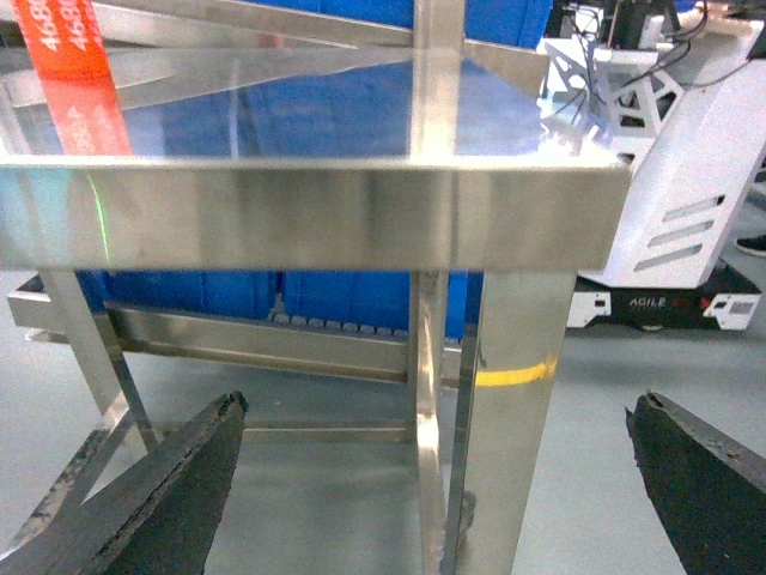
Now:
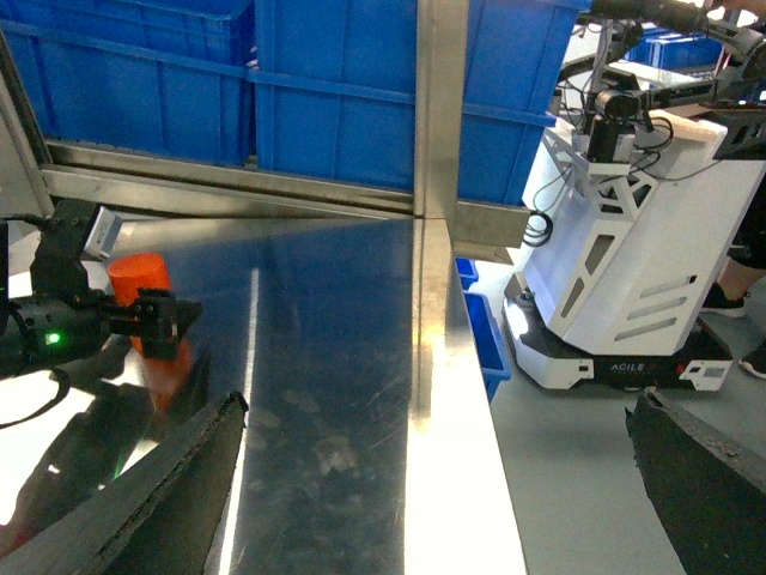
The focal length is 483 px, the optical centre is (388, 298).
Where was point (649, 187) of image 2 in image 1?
[674, 96]
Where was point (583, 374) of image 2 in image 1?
[599, 310]
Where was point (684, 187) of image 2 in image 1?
[712, 93]
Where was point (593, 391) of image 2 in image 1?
[609, 330]
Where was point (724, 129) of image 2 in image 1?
[760, 24]
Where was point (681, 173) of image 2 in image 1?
[711, 76]
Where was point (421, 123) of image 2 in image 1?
out of view
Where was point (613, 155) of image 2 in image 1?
[639, 41]
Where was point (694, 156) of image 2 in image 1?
[726, 55]
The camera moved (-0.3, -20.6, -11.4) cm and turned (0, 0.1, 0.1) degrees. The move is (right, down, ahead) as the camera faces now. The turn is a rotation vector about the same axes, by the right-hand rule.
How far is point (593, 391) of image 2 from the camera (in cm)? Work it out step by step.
In image 1: (609, 330)
Lens distortion: small
With the camera's turn undone = (609, 330) rotated by (0, -0.1, -0.1) degrees = (608, 330)
Parallax in y = 330 − 391 = -61 px
Pixels from centre = 330 − 298 = 32 px
Depth = (focal length × move down − pixels from centre × move ahead) / parallax = (483 × (-20.6) − 32 × (-11.4)) / (-61) = (-9949.8 − (-364.8)) / (-61) = -9585 / (-61) = 157.1 cm
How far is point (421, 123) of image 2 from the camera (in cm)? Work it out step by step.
In image 1: out of view, so can't triangulate
Estimated depth ≈ 67.8 cm
